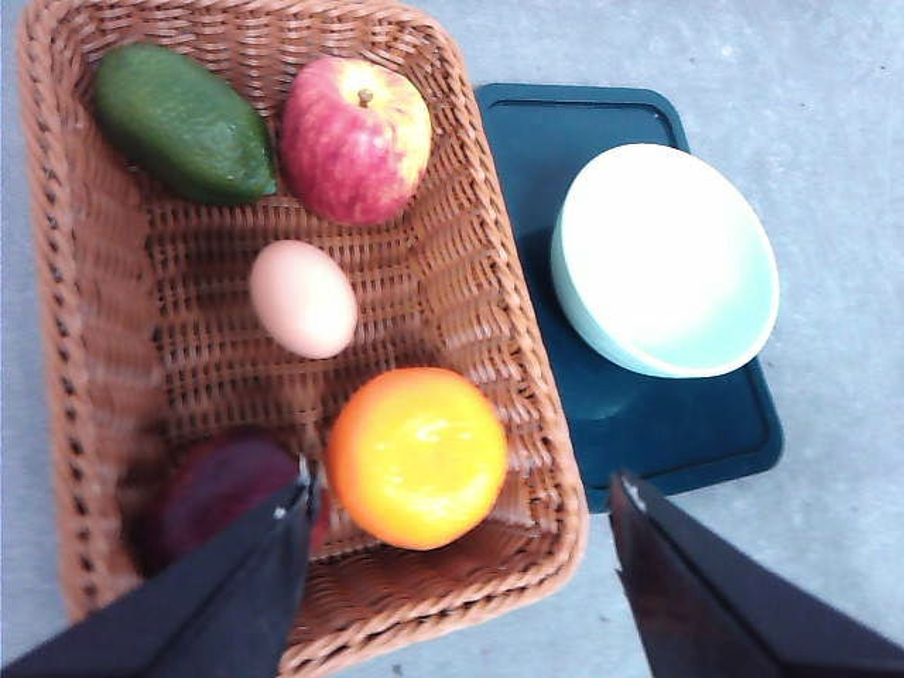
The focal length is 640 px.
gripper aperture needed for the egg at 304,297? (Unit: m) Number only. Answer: 0.058
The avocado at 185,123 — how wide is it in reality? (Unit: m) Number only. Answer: 0.052
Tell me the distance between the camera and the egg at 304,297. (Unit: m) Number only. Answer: 0.282
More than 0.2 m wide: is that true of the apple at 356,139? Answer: no
